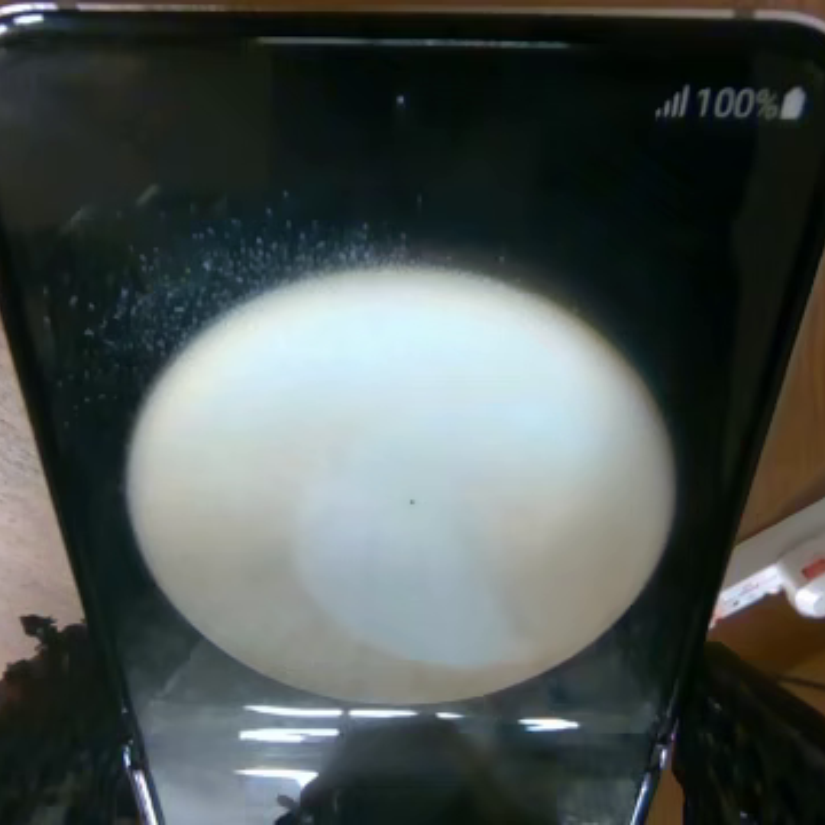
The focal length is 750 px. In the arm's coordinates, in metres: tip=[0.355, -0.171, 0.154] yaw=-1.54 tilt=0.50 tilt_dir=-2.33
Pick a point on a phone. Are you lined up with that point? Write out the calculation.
Phone: at (590, 156)
Spot straight below the gripper: (404, 677)
Gap right in the image ~ 0.019 m
Gap up in the image ~ 0.063 m
Image right, in the arm's axes = (cos(yaw), sin(yaw)) = (cos(-1.54), sin(-1.54)) = (0.031, -1.000)
Image up, in the arm's axes = (-sin(yaw), cos(yaw)) = (1.000, 0.031)
Move = gap right * image right + gap up * image up = 0.019 * (0.031, -1.000) + 0.063 * (1.000, 0.031) = (0.064, -0.017) m
New position = tip + move = (0.355, -0.171) + (0.064, -0.017) = (0.419, -0.188) m
Length of the move = sqrt(0.064**2 + (-0.017)**2) = 0.066 m
Lined up (within 0.02 m)? 0.066 >= 0.02, so no
